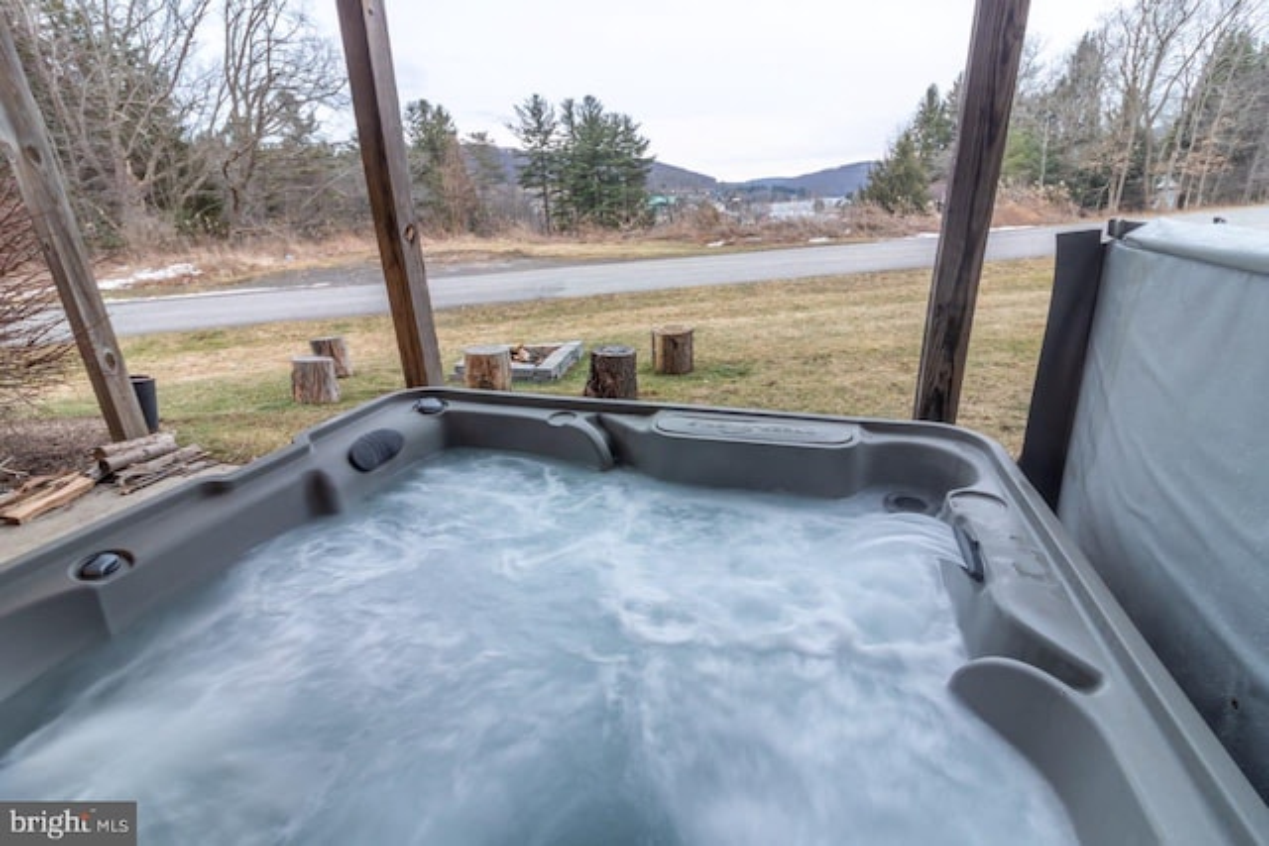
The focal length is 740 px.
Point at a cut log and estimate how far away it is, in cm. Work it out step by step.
Location: (161, 468)
Edges: (115, 484), (205, 454)
Span in the image = √((205 - 115)² + (484 - 454)²) = 95 px
Physical span ≈ 36.0 cm
Depth = focal length × physical span / span in the image = 740 × 36.0 / 95 = 280.4 cm
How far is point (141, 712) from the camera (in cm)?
159.5
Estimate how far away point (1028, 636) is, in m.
1.436
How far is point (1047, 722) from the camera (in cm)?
137.6
